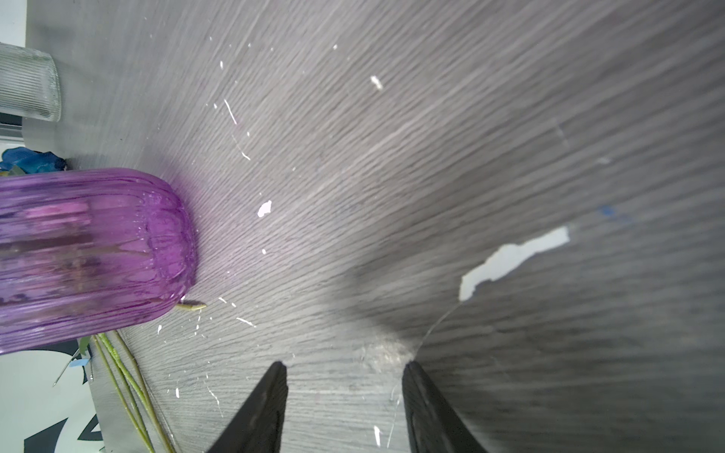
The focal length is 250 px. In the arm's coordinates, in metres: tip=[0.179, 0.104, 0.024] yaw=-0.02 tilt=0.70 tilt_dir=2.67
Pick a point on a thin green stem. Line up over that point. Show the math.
Thin green stem: pixel (144, 436)
Going straight down, the gripper lands at: (370, 347)
Error right in the image ≈ -0.291 m
Error up in the image ≈ -0.212 m
Image right, in the arm's axes = (cos(yaw), sin(yaw)) = (cos(-0.02), sin(-0.02)) = (1.000, -0.020)
Image up, in the arm's axes = (-sin(yaw), cos(yaw)) = (0.020, 1.000)
Move = error right × image right + error up × image up = -0.291 × (1.000, -0.020) + (-0.212) × (0.020, 1.000) = (-0.295, -0.206) m
Goal = tip + move = (0.179, 0.104) + (-0.295, -0.206) = (-0.116, -0.102) m
Distance to move = √((-0.295)² + (-0.206)²) = 0.360 m
Lined up to begin with (within 0.02 m)? 0.360 ≥ 0.02, so no
